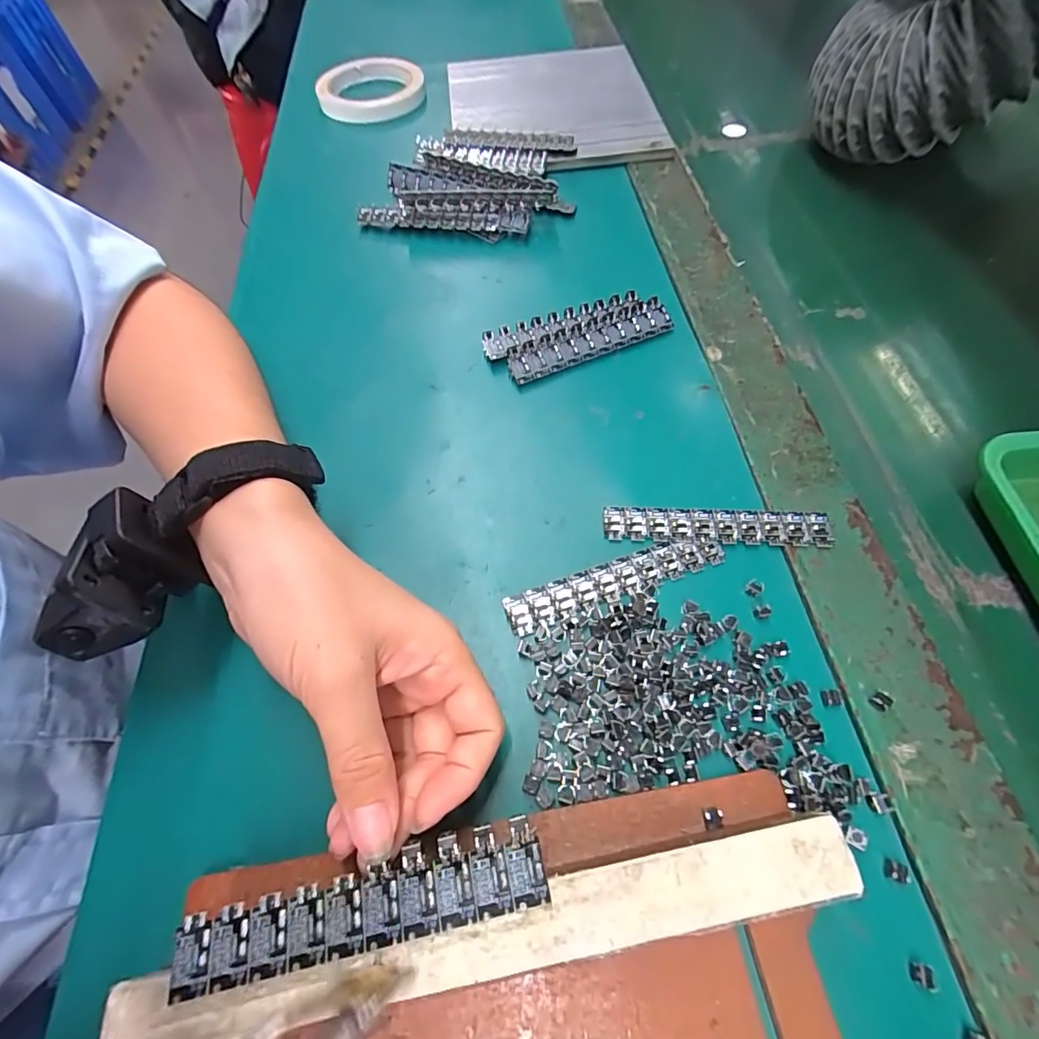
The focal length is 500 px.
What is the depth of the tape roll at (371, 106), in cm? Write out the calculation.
Edges: (315, 90), (425, 90)
Real size ≈ 10.7 cm
Size in the image = 425 − 315 = 110 px
Depth = focal length × real size ÷ size in the image = 500 × 10.7 ÷ 110 = 48.6 cm
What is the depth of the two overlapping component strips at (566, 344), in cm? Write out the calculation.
Edges: (491, 363), (661, 303)
Real size ≈ 11.3 cm
Size in the image = √((661 − 491)² + (363 − 303)²) = 180 px
Depth = focal length × real size ÷ size in the image = 500 × 11.3 ÷ 180 = 31.4 cm
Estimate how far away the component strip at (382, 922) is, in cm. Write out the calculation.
Edges: (172, 958), (542, 855)
Real size ≈ 11.4 cm
Size in the image = √((542 − 172)² + (958 − 855)²) = 384 px
Depth = focal length × real size ÷ size in the image = 500 × 11.4 ÷ 384 = 14.8 cm
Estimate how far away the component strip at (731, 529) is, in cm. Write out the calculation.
Edges: (603, 523), (831, 531)
Real size ≈ 11.3 cm
Size in the image = √((831 − 603)² + (531 − 523)²) = 228 px
Depth = focal length × real size ÷ size in the image = 500 × 11.3 ÷ 228 = 24.8 cm
